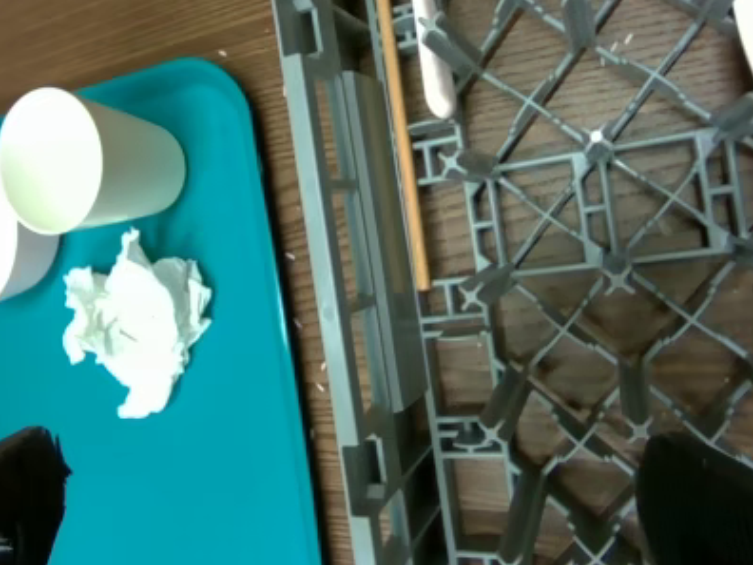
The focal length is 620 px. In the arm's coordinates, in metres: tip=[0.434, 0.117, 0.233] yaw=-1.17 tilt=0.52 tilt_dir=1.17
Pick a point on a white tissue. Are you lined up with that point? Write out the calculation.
White tissue: pixel (137, 326)
Where the gripper would land: (524, 282)
Gap right in the image ≈ -0.228 m
Gap up in the image ≈ -0.038 m
Image right, in the arm's axes = (cos(yaw), sin(yaw)) = (cos(-1.17), sin(-1.17)) = (0.390, -0.921)
Image up, in the arm's axes = (-sin(yaw), cos(yaw)) = (0.921, 0.390)
Move = gap right × image right + gap up × image up = -0.228 × (0.390, -0.921) + (-0.038) × (0.921, 0.390) = (-0.124, 0.195) m
Goal = tip + move = (0.434, 0.117) + (-0.124, 0.195) = (0.310, 0.312) m
Distance to move = √((-0.124)² + 0.195²) = 0.231 m
Lined up (within 0.02 m)? 0.231 ≥ 0.02, so no
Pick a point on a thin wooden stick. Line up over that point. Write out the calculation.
Thin wooden stick: pixel (404, 147)
Where the gripper would land: (524, 282)
Gap right in the image ≈ -0.058 m
Gap up in the image ≈ 0.067 m
Image right, in the arm's axes = (cos(yaw), sin(yaw)) = (cos(-1.17), sin(-1.17)) = (0.390, -0.921)
Image up, in the arm's axes = (-sin(yaw), cos(yaw)) = (0.921, 0.390)
Move = gap right × image right + gap up × image up = -0.058 × (0.390, -0.921) + 0.067 × (0.921, 0.390) = (0.039, 0.080) m
Goal = tip + move = (0.434, 0.117) + (0.039, 0.080) = (0.473, 0.197) m
Distance to move = √(0.039² + 0.080²) = 0.089 m
Already lined up (within 0.02 m)? 0.089 ≥ 0.02, so no
